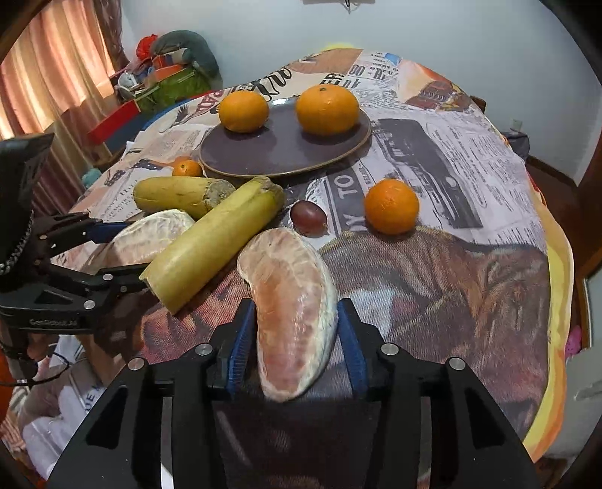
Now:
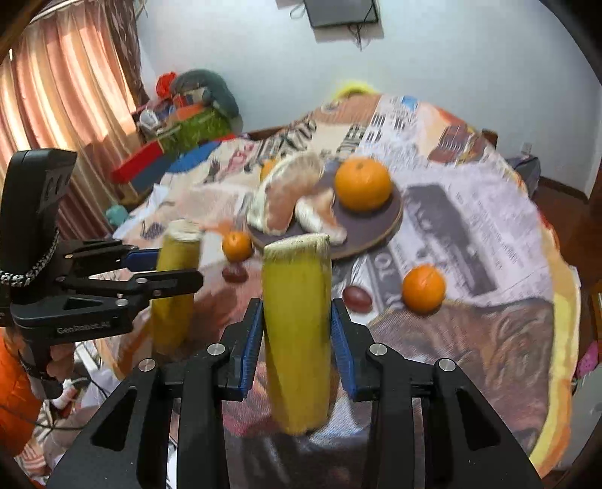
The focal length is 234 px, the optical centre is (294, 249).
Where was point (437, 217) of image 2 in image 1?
[411, 147]
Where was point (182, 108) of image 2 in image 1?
[161, 69]
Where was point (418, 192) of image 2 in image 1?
[390, 124]
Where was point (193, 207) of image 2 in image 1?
[155, 148]
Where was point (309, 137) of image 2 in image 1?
[282, 84]
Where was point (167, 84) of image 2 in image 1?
[147, 46]
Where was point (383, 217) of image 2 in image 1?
[348, 141]
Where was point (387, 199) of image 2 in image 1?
[354, 126]
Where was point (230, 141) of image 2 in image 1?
[204, 94]
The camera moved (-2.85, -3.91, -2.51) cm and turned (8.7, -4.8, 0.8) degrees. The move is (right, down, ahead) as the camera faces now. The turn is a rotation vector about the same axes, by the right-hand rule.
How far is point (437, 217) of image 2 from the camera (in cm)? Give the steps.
In image 1: (411, 147)
Lens distortion: too large to triangulate
Depth ≈ 23.3 cm
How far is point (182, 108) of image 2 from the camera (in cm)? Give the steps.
In image 1: (161, 69)
Lens distortion: too large to triangulate
Depth ≈ 126.0 cm
